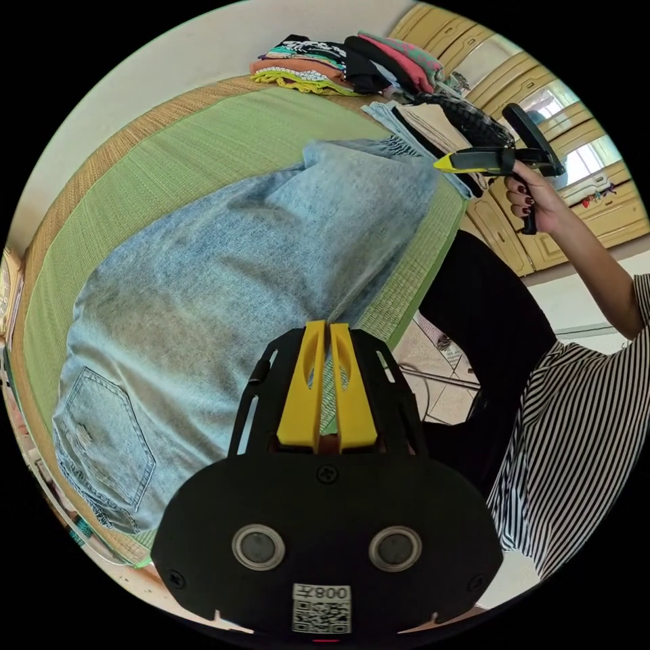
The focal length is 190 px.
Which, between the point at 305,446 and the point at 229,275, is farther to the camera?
the point at 229,275

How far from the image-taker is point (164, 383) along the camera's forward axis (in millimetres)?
170

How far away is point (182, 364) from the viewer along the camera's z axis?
0.18 m

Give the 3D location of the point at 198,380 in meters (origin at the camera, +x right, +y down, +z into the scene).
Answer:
(-0.148, 0.055, 0.180)

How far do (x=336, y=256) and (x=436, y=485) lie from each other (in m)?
0.23

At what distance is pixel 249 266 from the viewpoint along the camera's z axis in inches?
8.30

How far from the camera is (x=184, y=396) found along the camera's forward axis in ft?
0.58

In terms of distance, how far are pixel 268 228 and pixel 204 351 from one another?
0.17m

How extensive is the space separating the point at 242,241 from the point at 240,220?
0.102ft

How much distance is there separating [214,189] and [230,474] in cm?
35.5

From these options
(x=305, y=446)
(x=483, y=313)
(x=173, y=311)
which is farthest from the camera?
(x=483, y=313)

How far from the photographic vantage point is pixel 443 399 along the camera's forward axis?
3.336 ft

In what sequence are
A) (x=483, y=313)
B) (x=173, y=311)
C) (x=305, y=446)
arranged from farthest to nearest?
(x=483, y=313) → (x=173, y=311) → (x=305, y=446)

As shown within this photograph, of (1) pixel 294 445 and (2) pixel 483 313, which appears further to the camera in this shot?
(2) pixel 483 313

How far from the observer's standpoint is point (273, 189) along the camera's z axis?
0.746 feet

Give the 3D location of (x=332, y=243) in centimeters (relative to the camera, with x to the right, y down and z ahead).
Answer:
(0.5, -11.2, 22.7)

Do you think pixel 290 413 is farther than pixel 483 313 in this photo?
No

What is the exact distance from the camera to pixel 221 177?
0.22m

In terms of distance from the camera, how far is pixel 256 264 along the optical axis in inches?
8.39

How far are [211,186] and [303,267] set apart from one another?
22.2 cm

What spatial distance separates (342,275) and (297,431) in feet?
0.65

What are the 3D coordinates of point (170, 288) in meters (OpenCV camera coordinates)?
(-0.202, -0.055, 0.188)

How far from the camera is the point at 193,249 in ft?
0.64
